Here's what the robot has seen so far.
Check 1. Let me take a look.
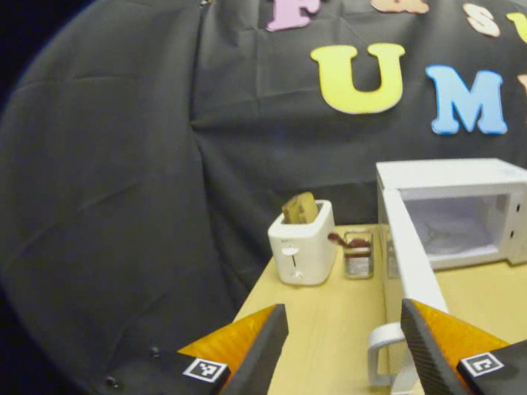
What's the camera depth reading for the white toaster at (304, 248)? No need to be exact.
505 millimeters
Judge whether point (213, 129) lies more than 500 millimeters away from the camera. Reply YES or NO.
YES
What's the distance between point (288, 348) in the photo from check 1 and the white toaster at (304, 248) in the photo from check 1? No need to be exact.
248 millimeters
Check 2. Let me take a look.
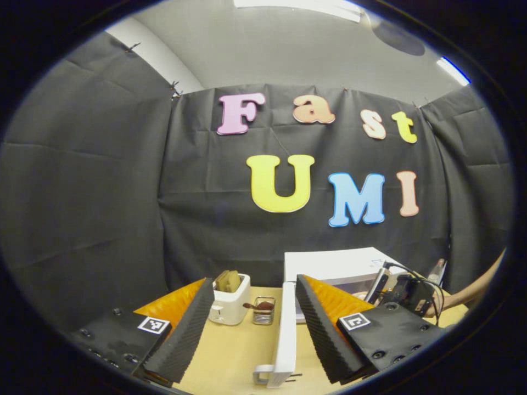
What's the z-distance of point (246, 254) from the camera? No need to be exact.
847 millimeters
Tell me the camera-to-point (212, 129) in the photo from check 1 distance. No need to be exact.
913 millimeters
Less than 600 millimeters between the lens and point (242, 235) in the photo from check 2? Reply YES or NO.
NO
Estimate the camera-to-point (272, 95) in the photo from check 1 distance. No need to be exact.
814 millimeters
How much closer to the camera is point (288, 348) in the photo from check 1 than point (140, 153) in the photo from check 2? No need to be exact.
329 millimeters
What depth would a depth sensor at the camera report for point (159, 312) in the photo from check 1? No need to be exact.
683 millimeters
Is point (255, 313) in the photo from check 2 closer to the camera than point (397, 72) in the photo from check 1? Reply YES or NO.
YES
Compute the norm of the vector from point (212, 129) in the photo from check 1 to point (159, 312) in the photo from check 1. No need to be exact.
778 millimeters
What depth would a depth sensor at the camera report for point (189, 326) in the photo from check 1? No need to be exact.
771 millimeters
